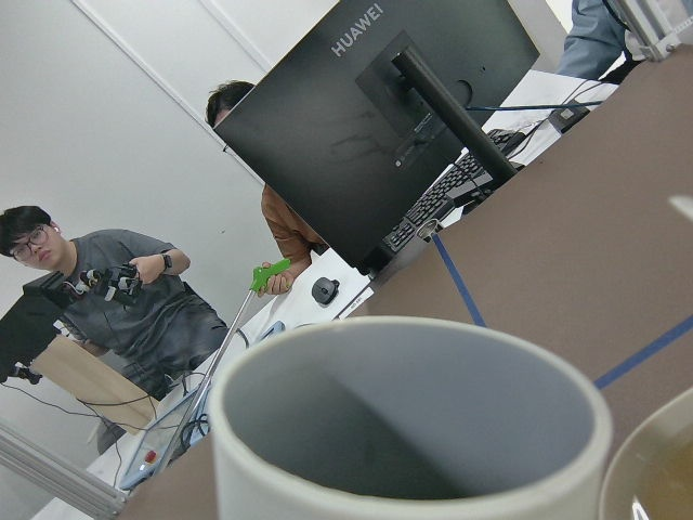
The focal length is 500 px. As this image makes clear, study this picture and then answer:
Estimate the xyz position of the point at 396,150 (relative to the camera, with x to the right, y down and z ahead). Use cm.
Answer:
(8.1, -18.0, 83.1)

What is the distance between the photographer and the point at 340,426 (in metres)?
0.153

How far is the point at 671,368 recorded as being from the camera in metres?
0.350

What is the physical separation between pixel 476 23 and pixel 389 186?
323mm

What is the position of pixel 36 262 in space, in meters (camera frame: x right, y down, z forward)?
(-1.175, 0.016, 1.886)

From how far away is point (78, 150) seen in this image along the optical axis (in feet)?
8.284

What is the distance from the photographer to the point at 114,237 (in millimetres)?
1917

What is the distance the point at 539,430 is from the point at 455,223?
25.31 inches

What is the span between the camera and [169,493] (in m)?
0.845

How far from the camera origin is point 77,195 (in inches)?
102.88

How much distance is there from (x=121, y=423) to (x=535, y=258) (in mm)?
1531

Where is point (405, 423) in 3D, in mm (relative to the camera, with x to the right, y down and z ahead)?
(18, 50, 153)

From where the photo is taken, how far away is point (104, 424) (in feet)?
6.071

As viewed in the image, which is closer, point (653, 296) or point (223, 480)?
point (223, 480)

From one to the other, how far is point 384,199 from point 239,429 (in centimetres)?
73.2

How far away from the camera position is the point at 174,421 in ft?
4.441

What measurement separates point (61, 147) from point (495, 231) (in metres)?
2.529

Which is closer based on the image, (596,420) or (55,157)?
(596,420)

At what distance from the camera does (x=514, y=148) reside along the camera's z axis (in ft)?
3.388

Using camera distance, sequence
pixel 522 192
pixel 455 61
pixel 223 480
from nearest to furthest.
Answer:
pixel 223 480
pixel 522 192
pixel 455 61

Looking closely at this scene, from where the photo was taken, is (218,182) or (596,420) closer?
(596,420)

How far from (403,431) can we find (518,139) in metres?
0.996

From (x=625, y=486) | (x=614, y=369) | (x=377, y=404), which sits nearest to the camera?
(x=377, y=404)
